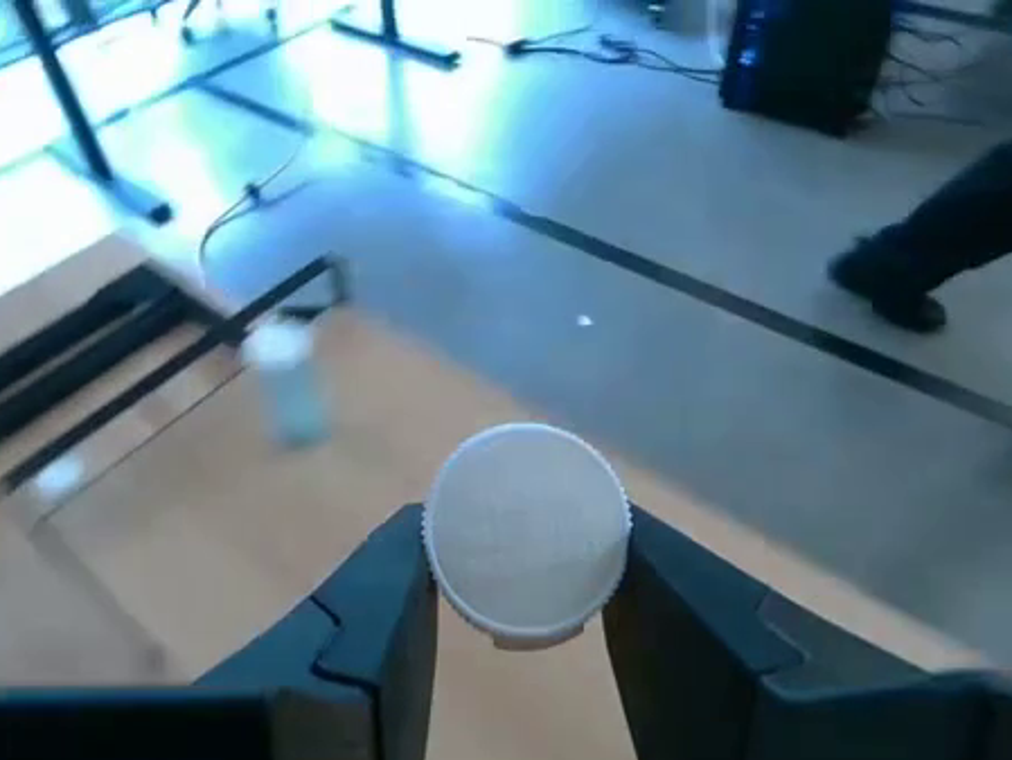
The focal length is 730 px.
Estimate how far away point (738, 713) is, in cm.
6.2
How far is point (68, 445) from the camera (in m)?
0.564
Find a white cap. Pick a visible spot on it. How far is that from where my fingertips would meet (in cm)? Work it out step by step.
Where the fingertips would meet: pixel (525, 532), depth ≈ 10.9 cm
White cap: pixel (526, 506), depth ≈ 8.8 cm
Forward = object depth - fingertip depth = 8.8 - 10.9 = -2.1 cm
Right of the fingertips ≈ -0.2 cm
Down from the fingertips ≈ -0.7 cm
Total distance = √(forward² + right² + down²) = √((-2.1)² + (-0.2)² + (-0.7)²) = 2.2 cm
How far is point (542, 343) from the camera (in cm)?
174.8
